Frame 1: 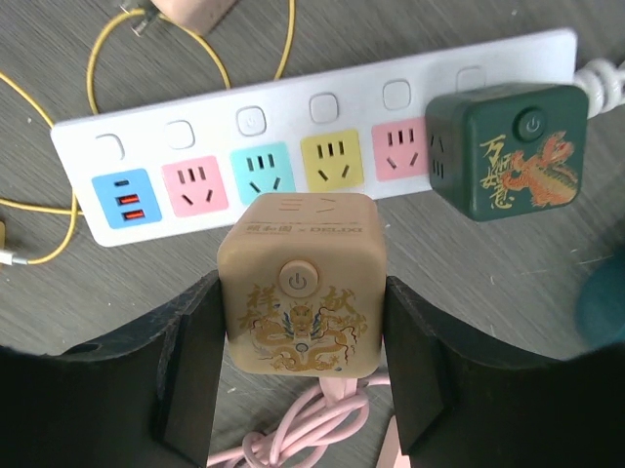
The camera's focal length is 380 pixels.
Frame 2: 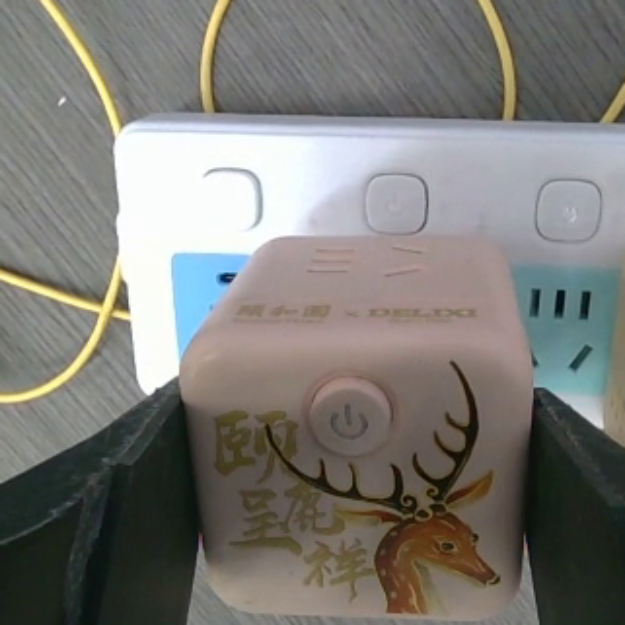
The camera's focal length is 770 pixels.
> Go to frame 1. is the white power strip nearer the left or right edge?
left
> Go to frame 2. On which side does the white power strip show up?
right
